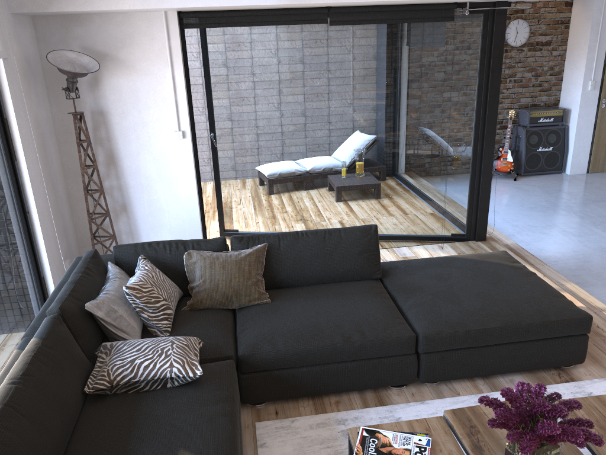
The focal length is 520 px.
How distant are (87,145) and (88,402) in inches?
81.9

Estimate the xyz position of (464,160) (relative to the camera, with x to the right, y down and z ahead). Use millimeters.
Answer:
(1443, -668, 4695)

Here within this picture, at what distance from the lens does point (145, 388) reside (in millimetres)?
2360

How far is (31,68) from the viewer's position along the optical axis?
3.57m

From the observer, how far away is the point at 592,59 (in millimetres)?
7166

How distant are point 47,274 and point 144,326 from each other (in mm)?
1133

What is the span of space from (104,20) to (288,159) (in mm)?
1933

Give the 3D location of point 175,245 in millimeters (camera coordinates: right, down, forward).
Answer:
(-783, 61, 3220)

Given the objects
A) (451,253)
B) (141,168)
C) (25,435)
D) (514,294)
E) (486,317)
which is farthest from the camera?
(451,253)

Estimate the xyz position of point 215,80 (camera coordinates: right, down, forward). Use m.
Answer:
(-0.80, -1.41, 4.77)

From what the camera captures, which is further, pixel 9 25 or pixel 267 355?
pixel 9 25

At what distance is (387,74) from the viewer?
14.9ft

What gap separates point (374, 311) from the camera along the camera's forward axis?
2.98 meters

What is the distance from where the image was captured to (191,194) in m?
4.25

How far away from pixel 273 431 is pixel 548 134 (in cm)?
667

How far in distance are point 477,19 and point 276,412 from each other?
3462 millimetres

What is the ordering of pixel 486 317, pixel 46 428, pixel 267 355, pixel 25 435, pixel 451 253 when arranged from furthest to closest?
pixel 451 253
pixel 486 317
pixel 267 355
pixel 46 428
pixel 25 435

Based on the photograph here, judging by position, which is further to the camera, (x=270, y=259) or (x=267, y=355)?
(x=270, y=259)

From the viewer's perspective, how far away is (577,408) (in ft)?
6.22

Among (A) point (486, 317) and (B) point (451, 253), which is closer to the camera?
(A) point (486, 317)

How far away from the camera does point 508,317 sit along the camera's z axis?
2.89 meters

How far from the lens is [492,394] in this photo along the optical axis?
283 centimetres

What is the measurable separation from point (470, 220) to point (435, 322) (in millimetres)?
2231
